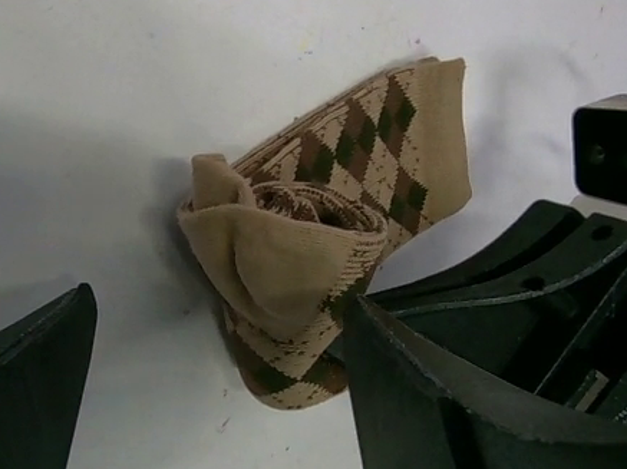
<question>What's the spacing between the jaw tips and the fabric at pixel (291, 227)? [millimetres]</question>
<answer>roughly 28 millimetres</answer>
